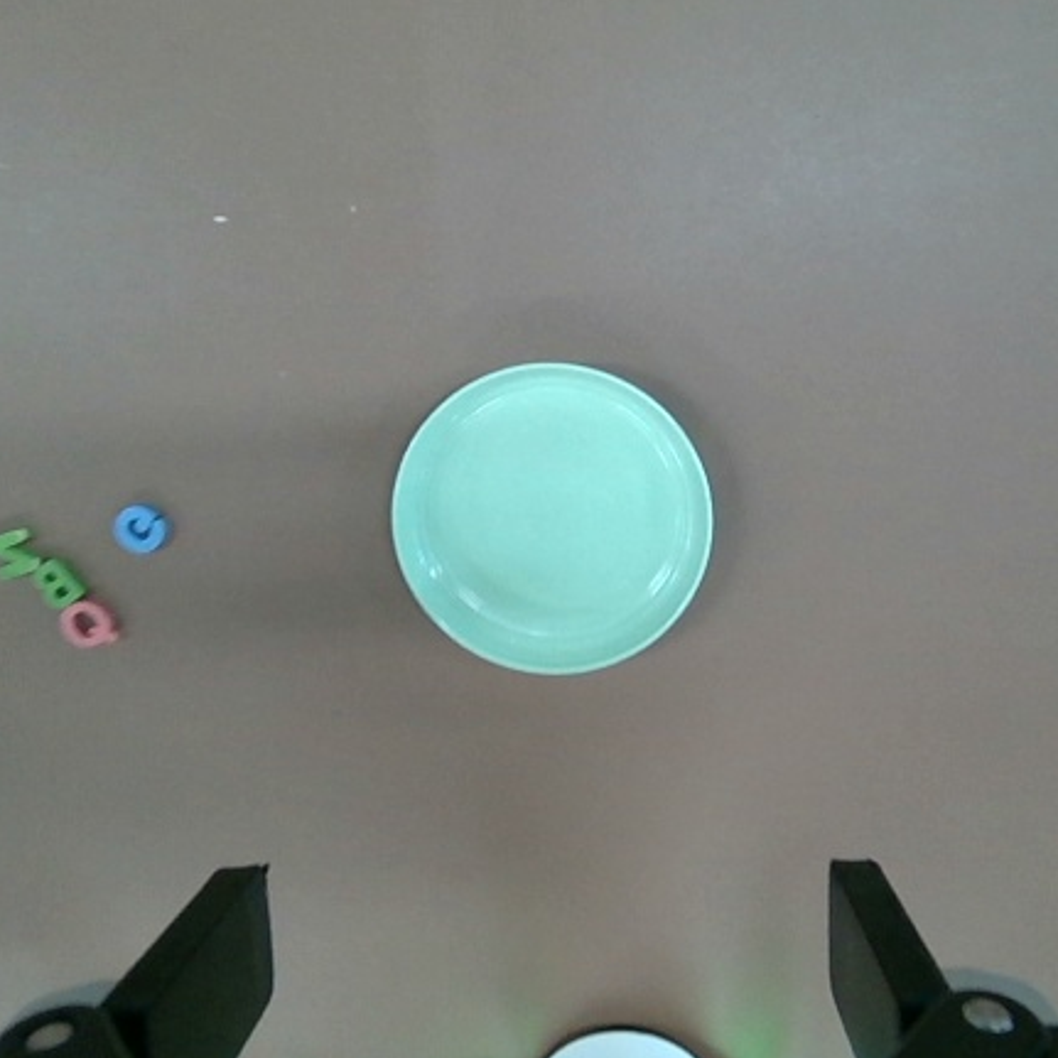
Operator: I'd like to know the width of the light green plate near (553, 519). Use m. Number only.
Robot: 0.197
